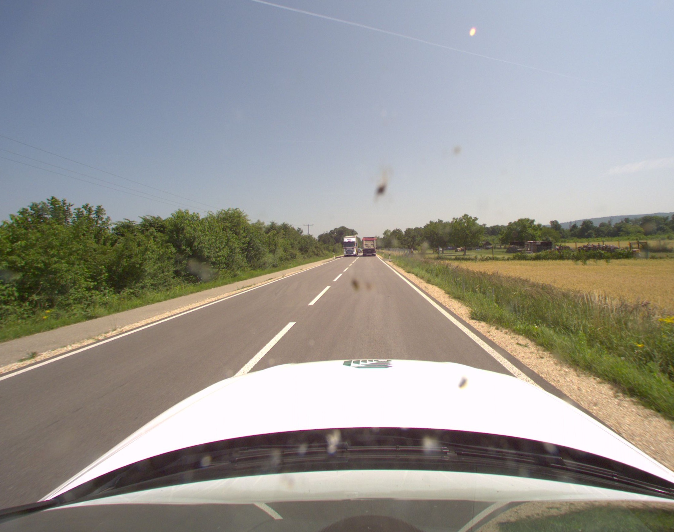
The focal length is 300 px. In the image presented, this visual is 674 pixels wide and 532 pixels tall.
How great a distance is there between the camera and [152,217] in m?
21.6

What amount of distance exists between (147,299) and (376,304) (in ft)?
30.6

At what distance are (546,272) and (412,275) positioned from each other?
902 cm

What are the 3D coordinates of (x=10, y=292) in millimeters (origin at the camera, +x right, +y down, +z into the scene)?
(-8413, 635, 8613)

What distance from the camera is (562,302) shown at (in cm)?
550

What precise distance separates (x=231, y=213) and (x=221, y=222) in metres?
1.57

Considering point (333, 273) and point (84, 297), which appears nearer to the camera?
point (84, 297)

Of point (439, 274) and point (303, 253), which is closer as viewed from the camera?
point (439, 274)

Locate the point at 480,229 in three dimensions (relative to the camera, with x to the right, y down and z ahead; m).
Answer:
(29.49, -7.45, 57.97)

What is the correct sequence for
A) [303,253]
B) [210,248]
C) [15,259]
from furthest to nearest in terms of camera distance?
1. [303,253]
2. [210,248]
3. [15,259]

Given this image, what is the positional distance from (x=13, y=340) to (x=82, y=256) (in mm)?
4235

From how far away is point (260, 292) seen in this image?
11807 millimetres

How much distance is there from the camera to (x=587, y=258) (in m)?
29.2

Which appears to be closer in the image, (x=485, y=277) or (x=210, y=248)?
(x=485, y=277)

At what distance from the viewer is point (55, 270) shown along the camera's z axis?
9.99 m

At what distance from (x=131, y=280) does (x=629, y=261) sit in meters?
33.7

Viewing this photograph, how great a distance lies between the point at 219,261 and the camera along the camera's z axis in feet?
62.9

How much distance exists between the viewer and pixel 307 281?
15.0 meters

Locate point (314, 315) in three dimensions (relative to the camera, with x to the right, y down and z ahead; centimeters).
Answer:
(-49, 110, 699)

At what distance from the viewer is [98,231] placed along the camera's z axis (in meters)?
18.4

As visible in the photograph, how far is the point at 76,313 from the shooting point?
984 cm

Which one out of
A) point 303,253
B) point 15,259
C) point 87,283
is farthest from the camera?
point 303,253

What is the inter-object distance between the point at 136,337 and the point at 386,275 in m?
12.3
